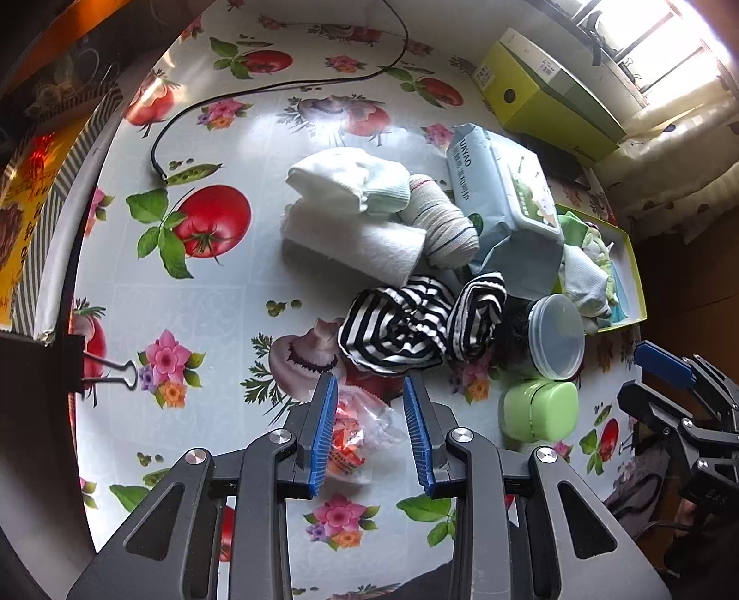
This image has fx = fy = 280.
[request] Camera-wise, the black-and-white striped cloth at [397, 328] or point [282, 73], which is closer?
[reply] the black-and-white striped cloth at [397, 328]
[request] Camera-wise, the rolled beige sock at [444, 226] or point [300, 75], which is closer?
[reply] the rolled beige sock at [444, 226]
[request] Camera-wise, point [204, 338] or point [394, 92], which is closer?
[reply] point [204, 338]
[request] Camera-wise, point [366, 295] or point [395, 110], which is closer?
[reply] point [366, 295]
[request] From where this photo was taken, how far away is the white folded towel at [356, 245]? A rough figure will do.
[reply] 192mm
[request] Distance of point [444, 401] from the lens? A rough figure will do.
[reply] 217mm
